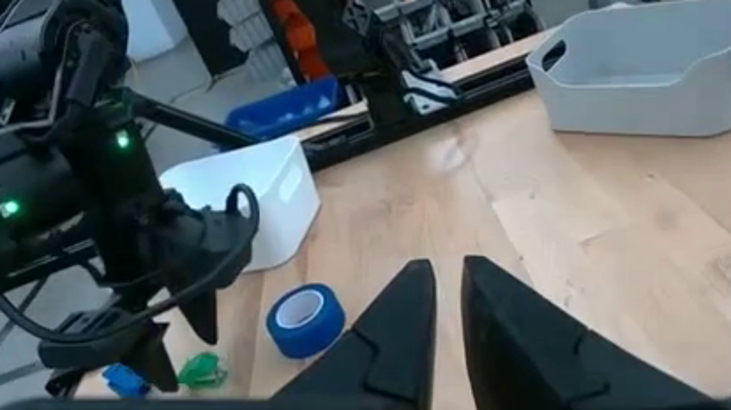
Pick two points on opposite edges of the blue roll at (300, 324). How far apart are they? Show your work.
Real size ≈ 5.6 cm
Opposite edges: (274, 339), (337, 303)
Apparent size = √((337 − 274)² + (339 − 303)²) = 73 px
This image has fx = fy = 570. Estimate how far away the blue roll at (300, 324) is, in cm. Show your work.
Distance from the camera = focal length × real size / apparent size = 570 × 5.6 / 73 = 43.7 cm
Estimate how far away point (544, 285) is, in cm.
42.5
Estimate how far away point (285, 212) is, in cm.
57.4
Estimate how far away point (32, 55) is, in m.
0.336
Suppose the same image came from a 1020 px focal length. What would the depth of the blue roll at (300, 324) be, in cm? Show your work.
Distance from the camera = focal length × real size / apparent size = 1020 × 5.6 / 73 = 78.2 cm
